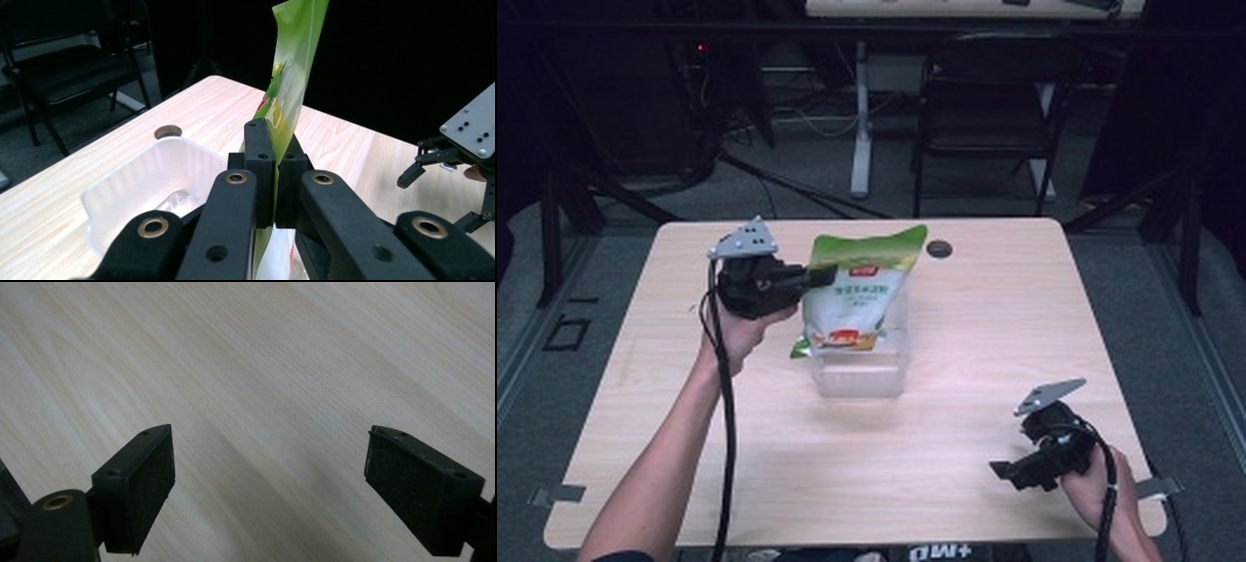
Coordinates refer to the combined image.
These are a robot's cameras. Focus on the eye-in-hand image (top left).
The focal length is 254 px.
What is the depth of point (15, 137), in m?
1.357
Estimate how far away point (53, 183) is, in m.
0.363
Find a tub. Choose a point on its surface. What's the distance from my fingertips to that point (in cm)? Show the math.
Where the fingertips would meet: pixel (270, 154), depth ≈ 11.2 cm
Tub: pixel (145, 175), depth ≈ 31.1 cm
Forward = object depth − fingertip depth = 31.1 − 11.2 = 19.9 cm
Right of the fingertips ≈ -13.5 cm
Down from the fingertips ≈ 3.8 cm
Distance = √(forward² + right² + down²) = √(19.9² + (-13.5)² + 3.8²) = 24.3 cm
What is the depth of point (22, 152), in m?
1.276
